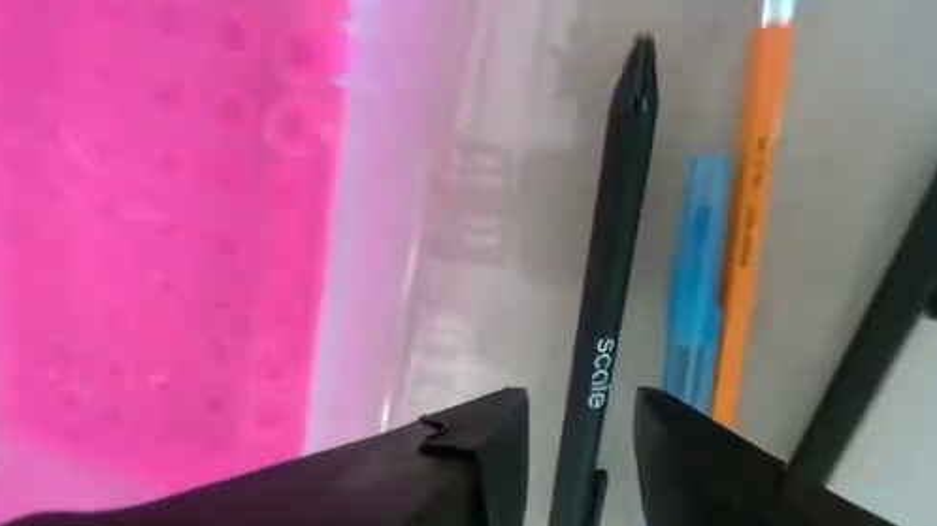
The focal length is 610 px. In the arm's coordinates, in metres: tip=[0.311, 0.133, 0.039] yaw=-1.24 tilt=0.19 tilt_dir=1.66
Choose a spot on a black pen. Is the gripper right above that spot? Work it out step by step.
Black pen: pixel (602, 317)
Going straight down, the gripper lands at: (578, 351)
Error right in the image ≈ 0.006 m
Error up in the image ≈ 0.008 m
Image right, in the arm's axes = (cos(yaw), sin(yaw)) = (cos(-1.24), sin(-1.24)) = (0.325, -0.946)
Image up, in the arm's axes = (-sin(yaw), cos(yaw)) = (0.946, 0.325)
Move = error right × image right + error up × image up = 0.006 × (0.325, -0.946) + 0.008 × (0.946, 0.325) = (0.010, -0.003) m
Target = tip + move = (0.311, 0.133) + (0.010, -0.003) = (0.321, 0.130) m
Distance to move = √(0.010² + (-0.003)²) = 0.010 m
Lined up (within 0.02 m)? 0.010 < 0.02, so yes
